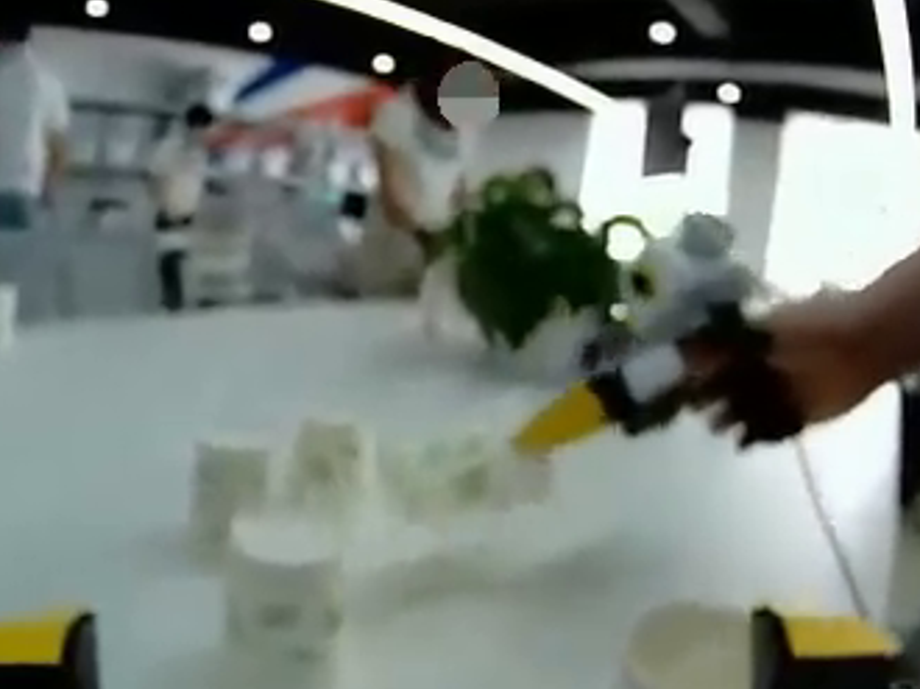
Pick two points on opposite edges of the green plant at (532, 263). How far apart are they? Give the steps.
Physical size ≈ 25.5 cm
Edge pixels: (456, 221), (607, 305)
Apparent size = √((607 − 456)² + (305 − 221)²) = 173 px
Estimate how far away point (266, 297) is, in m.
2.756
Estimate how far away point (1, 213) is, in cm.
185.0
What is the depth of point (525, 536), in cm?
43.8
